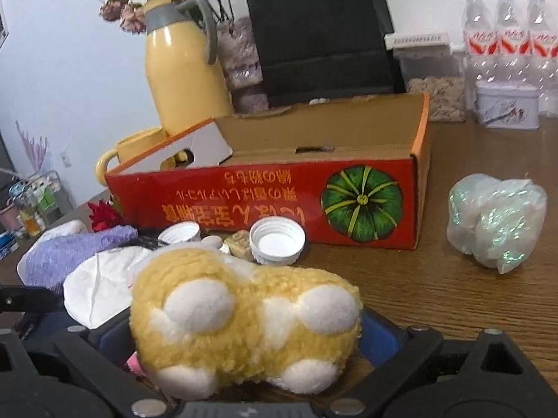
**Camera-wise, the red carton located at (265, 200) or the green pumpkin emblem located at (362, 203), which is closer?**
It looks like the green pumpkin emblem is nearer.

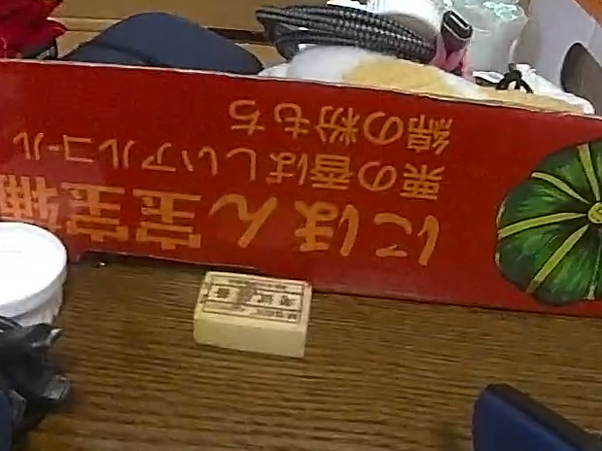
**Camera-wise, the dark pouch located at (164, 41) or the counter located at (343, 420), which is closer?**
It looks like the counter is nearer.

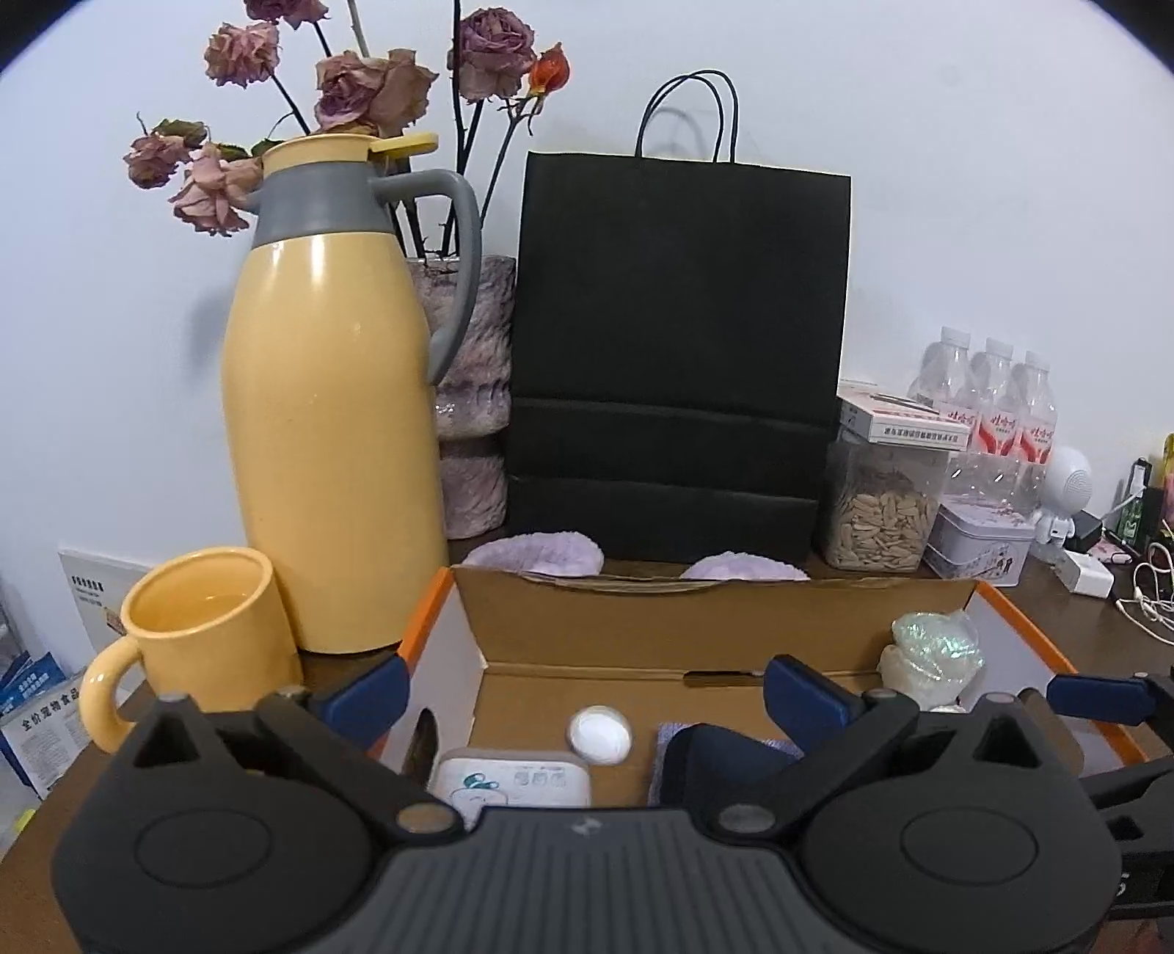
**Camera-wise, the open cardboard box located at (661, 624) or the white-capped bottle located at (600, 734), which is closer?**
It looks like the white-capped bottle is nearer.

